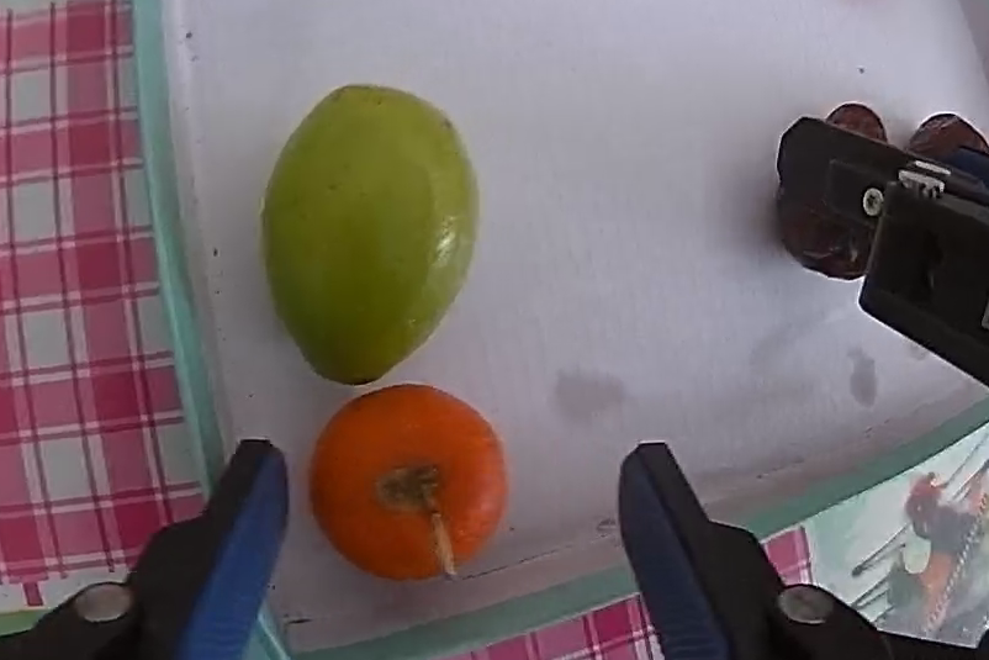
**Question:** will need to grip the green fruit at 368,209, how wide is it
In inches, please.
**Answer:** About 1.4in

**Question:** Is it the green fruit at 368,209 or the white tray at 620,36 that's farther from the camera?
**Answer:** The white tray

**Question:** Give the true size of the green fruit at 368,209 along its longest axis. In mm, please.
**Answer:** About 52mm

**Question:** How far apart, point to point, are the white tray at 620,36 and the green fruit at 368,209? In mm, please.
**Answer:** About 96mm

